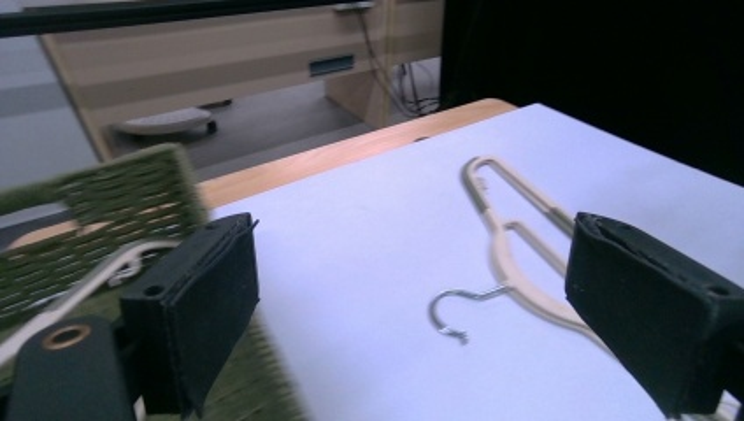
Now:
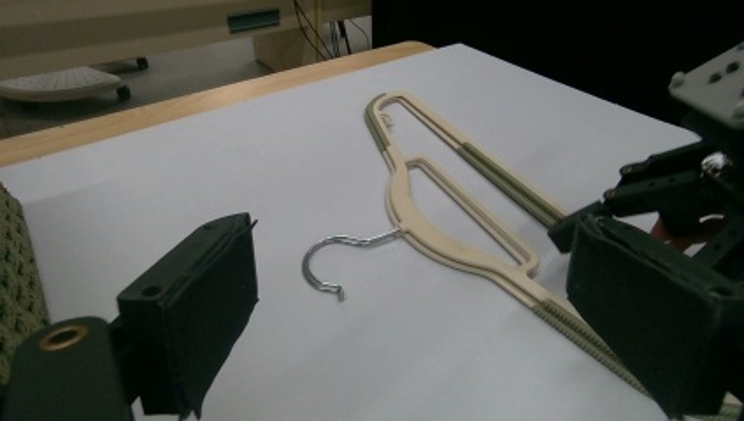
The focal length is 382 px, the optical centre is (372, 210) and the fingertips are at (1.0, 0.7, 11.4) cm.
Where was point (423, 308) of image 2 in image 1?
[532, 356]
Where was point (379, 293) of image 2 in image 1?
[494, 341]
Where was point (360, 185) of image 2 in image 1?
[466, 243]
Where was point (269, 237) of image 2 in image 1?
[398, 288]
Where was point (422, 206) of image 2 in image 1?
[521, 265]
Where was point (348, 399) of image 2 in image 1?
out of view
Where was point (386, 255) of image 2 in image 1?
[496, 308]
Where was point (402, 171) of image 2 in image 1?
[500, 232]
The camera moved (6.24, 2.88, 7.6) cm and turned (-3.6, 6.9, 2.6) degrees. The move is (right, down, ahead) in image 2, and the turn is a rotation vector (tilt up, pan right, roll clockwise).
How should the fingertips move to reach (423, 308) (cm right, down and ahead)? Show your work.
Match in image 1: (532, 356)
Lens distortion: small
Corrected for the turn = (532, 356) rotated by (3.6, -6.9, -2.6) degrees = (483, 318)
Disparity in x = 483 - 423 = 60 px
Pixels from centre = 483 - 372 = 111 px
Depth = (focal length · move right - pixels from centre · move ahead) / disparity = (382 · 6.24 - 111 · 7.6) / 60 = (2383.68 - 843.6) / 60 = 1540.08 / 60 = 25.7 cm
Right of the camera = (x - centre x) · depth / focal length = (423 - 372) · 25.7 / 382 = 3.4 cm
Down from the camera = (y - centre y) · depth / focal length = (308 - 210) · 25.7 / 382 = 6.6 cm
From the fingertips = (right, down, depth) - fingertips = (3.4, 6.6, 25.7) - (1.0, 0.7, 11.4) = (2.4, 5.9, 14.3) cm
Between the fingers? no
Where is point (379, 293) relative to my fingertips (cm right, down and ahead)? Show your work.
Match in image 1: (494, 341)
Lens distortion: small
Corrected for the turn = (494, 341) rotated by (3.6, -6.9, -2.6) degrees = (448, 307)
Disparity in x = 448 - 379 = 69 px
Pixels from centre = 448 - 372 = 76 px
Depth = (focal length · move right - pixels from centre · move ahead) / disparity = (382 · 6.24 - 76 · 7.6) / 69 = (2383.68 - 577.6) / 69 = 1806.08 / 69 = 26.2 cm
Right of the camera = (x - centre x) · depth / focal length = (379 - 372) · 26.2 / 382 = 0.5 cm
Down from the camera = (y - centre y) · depth / focal length = (293 - 210) · 26.2 / 382 = 5.7 cm
From the fingertips = (right, down, depth) - fingertips = (0.5, 5.7, 26.2) - (1.0, 0.7, 11.4) = (-0.5, 5.0, 14.8) cm
Between the fingers? no
